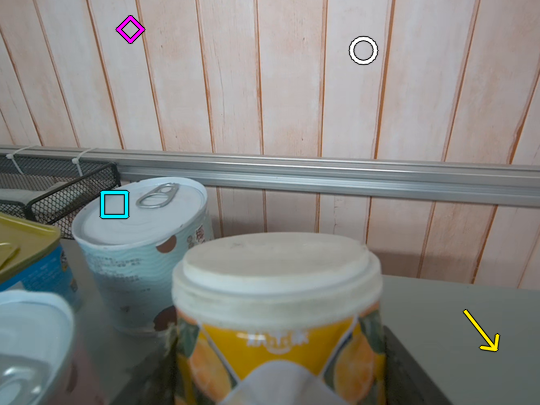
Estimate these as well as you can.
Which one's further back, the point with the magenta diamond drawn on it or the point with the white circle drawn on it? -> the point with the magenta diamond drawn on it
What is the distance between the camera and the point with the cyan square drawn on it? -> 172 millimetres
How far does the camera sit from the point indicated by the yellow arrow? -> 147 millimetres
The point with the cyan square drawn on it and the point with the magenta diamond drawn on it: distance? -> 252 millimetres
